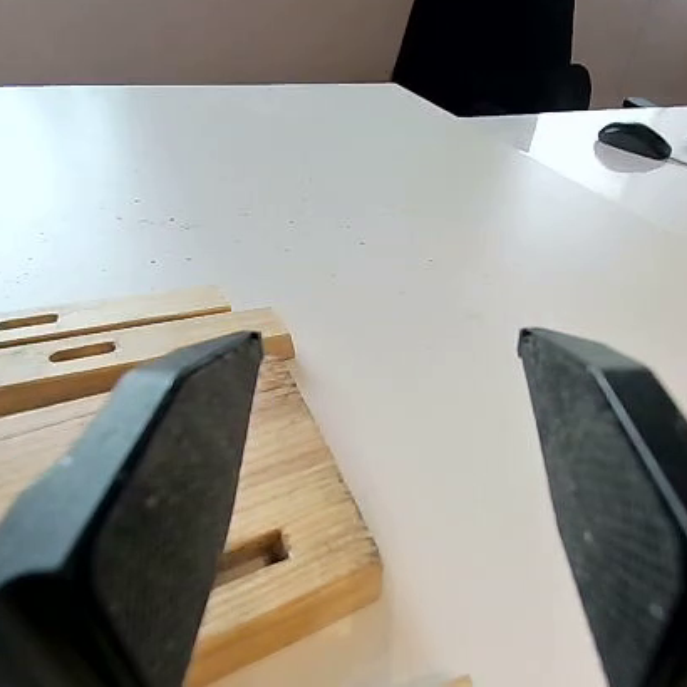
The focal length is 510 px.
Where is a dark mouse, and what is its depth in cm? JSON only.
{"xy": [632, 138], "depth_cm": 71.0}
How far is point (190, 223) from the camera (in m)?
0.420
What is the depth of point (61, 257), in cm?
36.4
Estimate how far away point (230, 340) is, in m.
0.090
